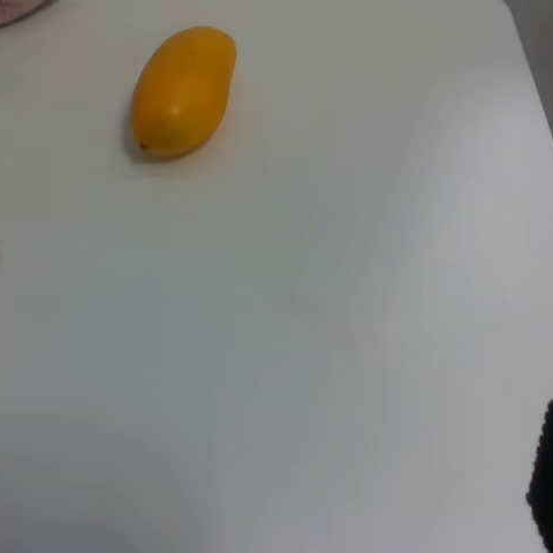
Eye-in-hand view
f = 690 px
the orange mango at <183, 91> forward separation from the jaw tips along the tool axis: 379 millimeters
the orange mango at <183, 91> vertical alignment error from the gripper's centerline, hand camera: up by 13 millimeters
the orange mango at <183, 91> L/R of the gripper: left
